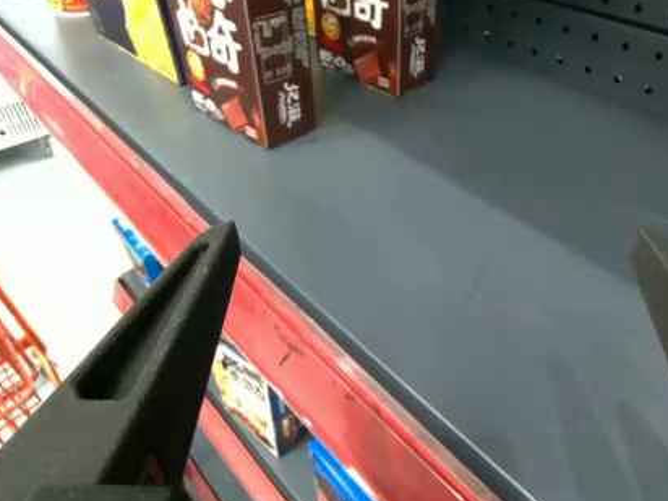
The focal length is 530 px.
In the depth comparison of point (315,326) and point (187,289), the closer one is point (187,289).
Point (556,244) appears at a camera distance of 289 millimeters.
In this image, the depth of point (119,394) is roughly 88 millimeters.
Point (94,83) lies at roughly 484 millimeters from the camera.
